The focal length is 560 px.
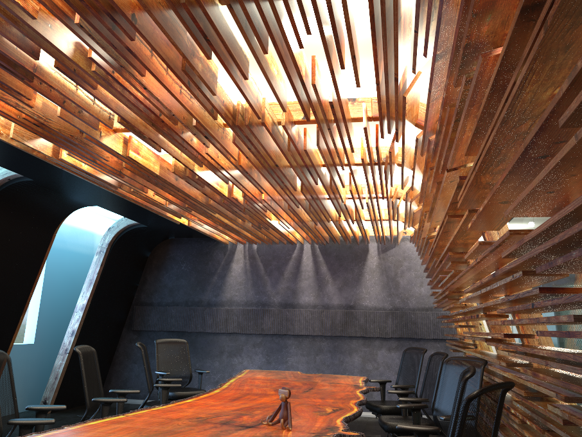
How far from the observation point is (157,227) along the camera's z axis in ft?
32.7

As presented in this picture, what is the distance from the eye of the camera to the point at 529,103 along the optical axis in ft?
6.58

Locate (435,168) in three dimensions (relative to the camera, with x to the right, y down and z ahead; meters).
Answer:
(1.12, -0.39, 4.36)

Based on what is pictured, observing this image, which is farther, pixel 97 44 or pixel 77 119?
pixel 77 119

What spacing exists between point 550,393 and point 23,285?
7070 mm

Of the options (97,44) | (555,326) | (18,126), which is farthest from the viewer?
(555,326)

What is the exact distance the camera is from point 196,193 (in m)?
7.01

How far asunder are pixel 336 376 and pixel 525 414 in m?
3.87

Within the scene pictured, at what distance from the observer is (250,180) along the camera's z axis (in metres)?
6.03

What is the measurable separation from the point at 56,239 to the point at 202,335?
10.6 ft

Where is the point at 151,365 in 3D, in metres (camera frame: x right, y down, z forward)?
(-2.62, 2.74, 11.04)

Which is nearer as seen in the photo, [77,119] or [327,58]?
[327,58]

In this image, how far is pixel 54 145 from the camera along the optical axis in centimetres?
530

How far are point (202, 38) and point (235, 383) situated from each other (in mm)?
4531

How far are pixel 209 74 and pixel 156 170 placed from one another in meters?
2.43

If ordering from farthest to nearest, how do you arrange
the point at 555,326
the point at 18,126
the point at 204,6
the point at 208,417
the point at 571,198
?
1. the point at 555,326
2. the point at 18,126
3. the point at 208,417
4. the point at 204,6
5. the point at 571,198

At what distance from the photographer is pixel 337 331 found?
34.5ft

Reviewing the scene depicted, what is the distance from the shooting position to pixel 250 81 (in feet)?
12.6

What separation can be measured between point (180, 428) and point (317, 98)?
229cm

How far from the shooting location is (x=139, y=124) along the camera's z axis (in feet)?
14.6

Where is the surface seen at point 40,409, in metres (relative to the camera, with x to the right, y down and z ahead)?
(-1.92, 1.44, 4.51)

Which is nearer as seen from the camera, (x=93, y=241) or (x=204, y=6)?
(x=204, y=6)

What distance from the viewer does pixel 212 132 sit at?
14.8 feet
